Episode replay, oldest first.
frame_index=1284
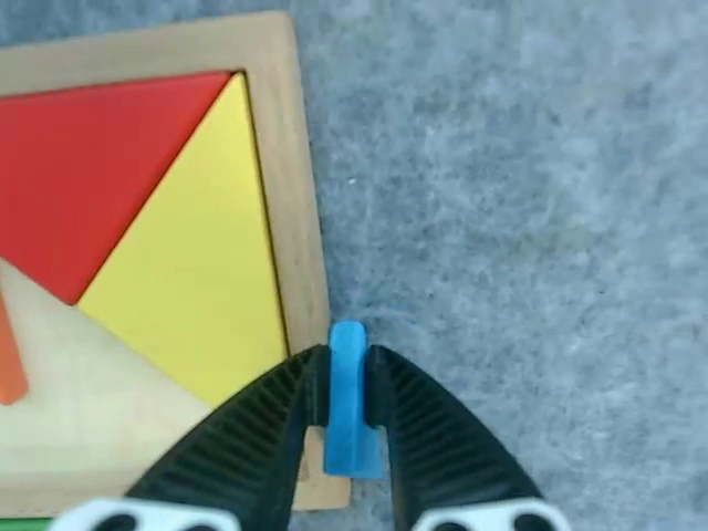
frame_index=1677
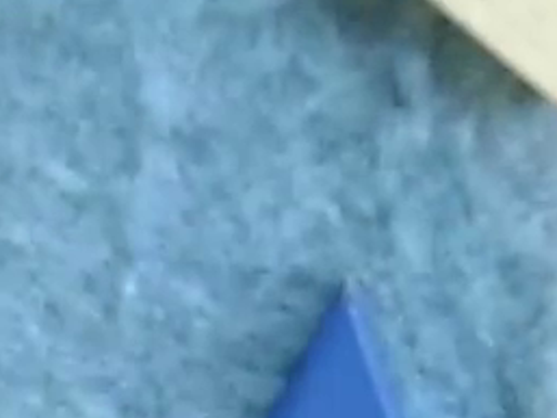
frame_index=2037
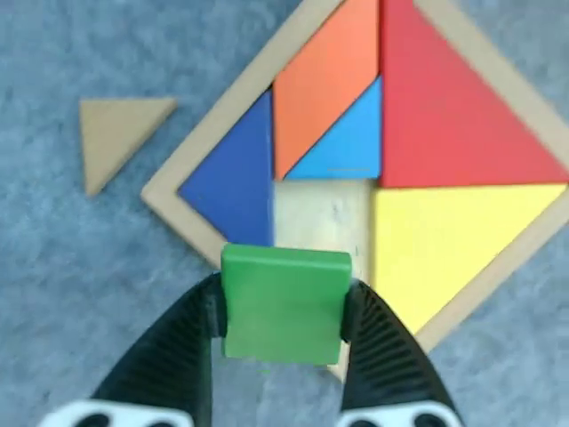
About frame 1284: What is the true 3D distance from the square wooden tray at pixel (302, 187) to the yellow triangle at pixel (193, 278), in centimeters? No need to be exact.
Approx. 3 cm

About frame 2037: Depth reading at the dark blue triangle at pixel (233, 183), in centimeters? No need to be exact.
Approx. 14 cm

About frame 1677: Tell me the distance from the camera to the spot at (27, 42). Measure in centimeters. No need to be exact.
Approx. 10 cm

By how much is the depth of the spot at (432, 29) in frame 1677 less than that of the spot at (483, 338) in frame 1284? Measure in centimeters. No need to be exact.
2 cm

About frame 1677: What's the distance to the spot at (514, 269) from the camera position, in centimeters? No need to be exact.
Approx. 11 cm

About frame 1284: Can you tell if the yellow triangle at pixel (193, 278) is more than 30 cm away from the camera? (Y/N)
N

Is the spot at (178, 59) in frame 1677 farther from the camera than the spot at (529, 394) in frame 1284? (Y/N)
N

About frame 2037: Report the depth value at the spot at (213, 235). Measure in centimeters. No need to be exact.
Approx. 15 cm

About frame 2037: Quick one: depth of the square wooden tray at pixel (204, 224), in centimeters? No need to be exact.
Approx. 15 cm

